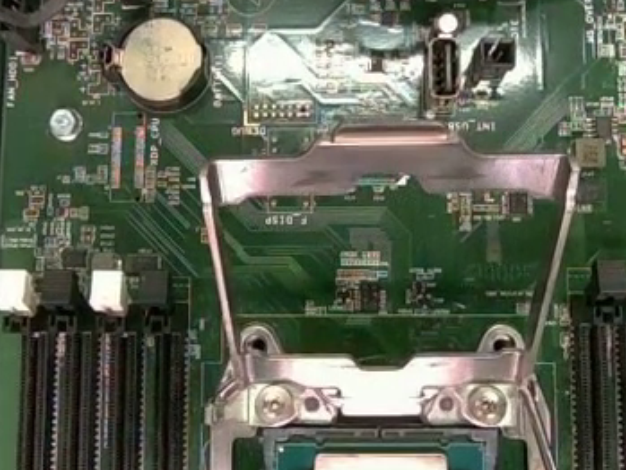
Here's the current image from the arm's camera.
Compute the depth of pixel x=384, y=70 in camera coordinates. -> It's about 16.8 centimeters away.
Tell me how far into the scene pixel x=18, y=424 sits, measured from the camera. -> Depth: 16.2 centimeters.
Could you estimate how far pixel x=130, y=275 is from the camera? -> 16.7 centimeters.
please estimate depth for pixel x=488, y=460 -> About 15.4 centimeters from the camera.
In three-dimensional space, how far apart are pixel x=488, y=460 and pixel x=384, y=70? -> The distance is about 9.2 centimeters.
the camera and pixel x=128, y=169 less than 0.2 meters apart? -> yes
